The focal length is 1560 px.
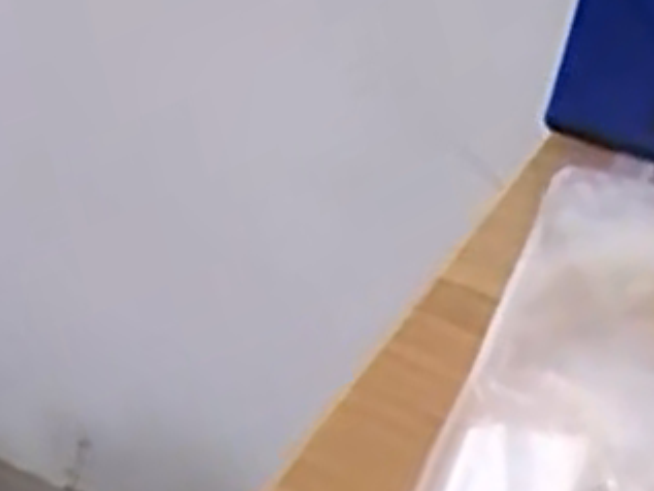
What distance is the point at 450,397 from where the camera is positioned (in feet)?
1.802

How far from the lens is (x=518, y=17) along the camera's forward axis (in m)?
1.296

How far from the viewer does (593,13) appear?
71.0 cm

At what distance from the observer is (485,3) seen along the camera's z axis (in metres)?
1.255

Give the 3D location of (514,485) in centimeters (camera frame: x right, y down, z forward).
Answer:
(5.9, 7.7, 50.2)

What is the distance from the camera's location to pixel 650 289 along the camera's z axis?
22.23 inches

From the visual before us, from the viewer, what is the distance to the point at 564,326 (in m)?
0.548

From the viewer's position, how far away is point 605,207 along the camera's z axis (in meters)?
0.614

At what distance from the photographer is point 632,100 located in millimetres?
708

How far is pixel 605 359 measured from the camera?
53.3 cm

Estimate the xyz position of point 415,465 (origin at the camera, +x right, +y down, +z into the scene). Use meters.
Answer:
(0.029, 0.074, 0.526)

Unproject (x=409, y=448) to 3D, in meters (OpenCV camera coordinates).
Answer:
(0.028, 0.069, 0.534)
